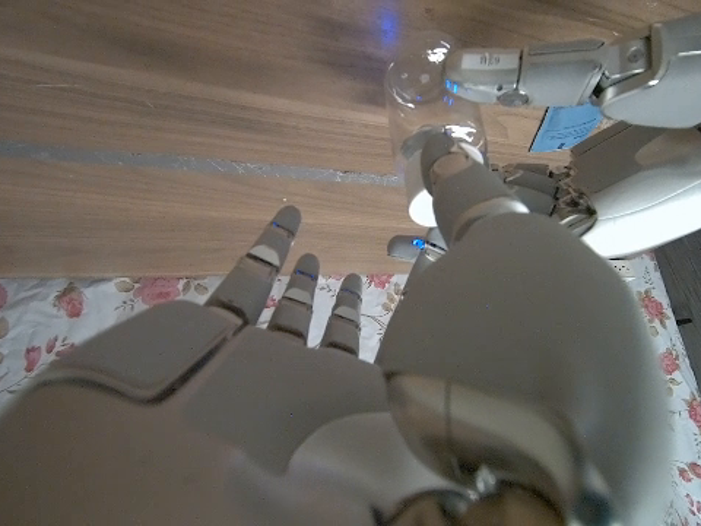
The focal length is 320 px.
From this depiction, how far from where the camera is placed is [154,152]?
1.006 ft

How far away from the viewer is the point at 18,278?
1.538 ft

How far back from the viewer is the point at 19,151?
289 millimetres

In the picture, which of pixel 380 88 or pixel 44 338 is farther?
pixel 44 338

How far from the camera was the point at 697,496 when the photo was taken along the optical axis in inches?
26.39

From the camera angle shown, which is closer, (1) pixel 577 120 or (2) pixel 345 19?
(2) pixel 345 19

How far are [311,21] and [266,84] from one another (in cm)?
5.7

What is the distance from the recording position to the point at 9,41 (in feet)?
0.719

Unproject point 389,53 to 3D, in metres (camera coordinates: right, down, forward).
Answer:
(0.030, -0.147, 0.251)

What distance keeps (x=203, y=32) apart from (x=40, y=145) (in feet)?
0.580

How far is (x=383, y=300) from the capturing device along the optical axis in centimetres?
62.8

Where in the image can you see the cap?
[424, 196]

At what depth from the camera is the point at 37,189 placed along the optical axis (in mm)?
330

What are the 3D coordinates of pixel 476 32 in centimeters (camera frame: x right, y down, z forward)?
(9.5, -15.9, 24.4)

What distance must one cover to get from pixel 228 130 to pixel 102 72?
86 mm

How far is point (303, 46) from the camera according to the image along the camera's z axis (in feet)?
0.784

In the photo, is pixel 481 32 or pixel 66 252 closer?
pixel 481 32

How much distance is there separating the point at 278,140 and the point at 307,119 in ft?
0.118
